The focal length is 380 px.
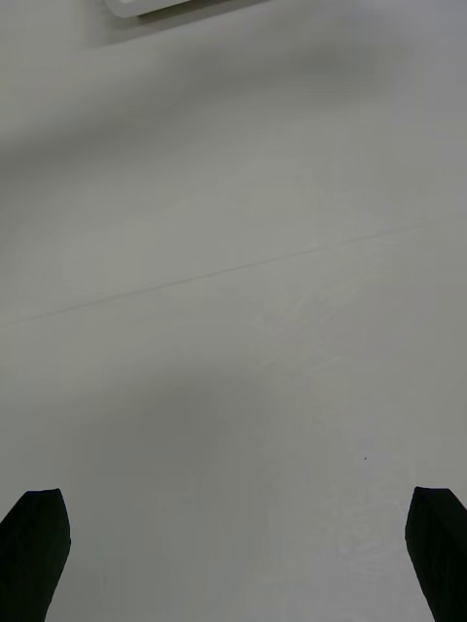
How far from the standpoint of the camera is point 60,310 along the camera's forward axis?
0.409 meters

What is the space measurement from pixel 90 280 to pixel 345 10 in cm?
53.0

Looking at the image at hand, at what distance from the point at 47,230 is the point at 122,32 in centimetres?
37.6

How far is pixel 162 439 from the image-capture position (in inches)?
13.47

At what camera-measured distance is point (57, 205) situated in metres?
0.470

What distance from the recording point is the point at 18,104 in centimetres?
55.9

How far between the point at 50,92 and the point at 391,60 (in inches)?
18.96

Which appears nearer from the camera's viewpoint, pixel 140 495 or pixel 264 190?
pixel 140 495

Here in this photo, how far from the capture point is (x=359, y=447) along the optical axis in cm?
31.9

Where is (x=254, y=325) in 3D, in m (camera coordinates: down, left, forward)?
(0.013, -0.025, 0.374)

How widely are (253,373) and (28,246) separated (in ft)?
1.009

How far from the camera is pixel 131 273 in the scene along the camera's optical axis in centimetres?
41.6

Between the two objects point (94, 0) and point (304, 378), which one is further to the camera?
point (94, 0)

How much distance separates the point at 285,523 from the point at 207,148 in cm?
41.8

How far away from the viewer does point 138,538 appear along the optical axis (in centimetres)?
31.3

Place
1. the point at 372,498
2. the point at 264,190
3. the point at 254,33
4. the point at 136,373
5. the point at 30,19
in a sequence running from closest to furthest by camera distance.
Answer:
the point at 372,498, the point at 136,373, the point at 264,190, the point at 254,33, the point at 30,19

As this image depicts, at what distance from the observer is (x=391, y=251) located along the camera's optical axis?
0.387 m

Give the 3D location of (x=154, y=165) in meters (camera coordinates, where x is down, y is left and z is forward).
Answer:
(-0.183, 0.092, 0.475)

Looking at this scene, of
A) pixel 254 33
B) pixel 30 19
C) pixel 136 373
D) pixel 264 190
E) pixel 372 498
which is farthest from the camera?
pixel 30 19

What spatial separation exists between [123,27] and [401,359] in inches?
25.41

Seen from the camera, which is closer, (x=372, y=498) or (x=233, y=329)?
(x=372, y=498)

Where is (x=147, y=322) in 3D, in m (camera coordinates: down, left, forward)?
(0.010, 0.083, 0.390)

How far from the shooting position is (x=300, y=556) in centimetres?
29.4
